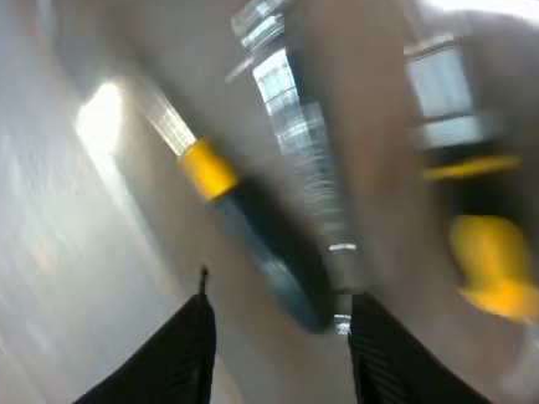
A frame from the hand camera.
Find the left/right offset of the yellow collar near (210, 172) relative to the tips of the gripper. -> Just about 3.2 centimetres to the left.
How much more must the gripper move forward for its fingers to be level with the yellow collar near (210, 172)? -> Roughly 9.5 centimetres.
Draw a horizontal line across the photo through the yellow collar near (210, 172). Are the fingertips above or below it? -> The fingertips appear below the yellow collar near (210, 172) in the photo.
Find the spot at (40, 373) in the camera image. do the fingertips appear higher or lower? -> In the camera image, the fingertips appear higher than the spot at (40, 373).
